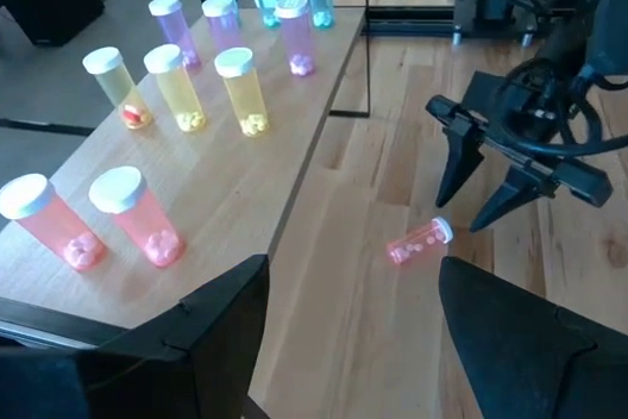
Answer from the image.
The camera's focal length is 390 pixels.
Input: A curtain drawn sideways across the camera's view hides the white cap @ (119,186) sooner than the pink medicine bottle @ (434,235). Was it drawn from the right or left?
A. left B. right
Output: A
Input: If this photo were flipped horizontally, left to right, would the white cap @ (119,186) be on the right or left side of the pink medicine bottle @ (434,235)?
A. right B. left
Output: A
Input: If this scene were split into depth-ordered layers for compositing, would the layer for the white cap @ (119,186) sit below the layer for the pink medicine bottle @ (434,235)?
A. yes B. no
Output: B
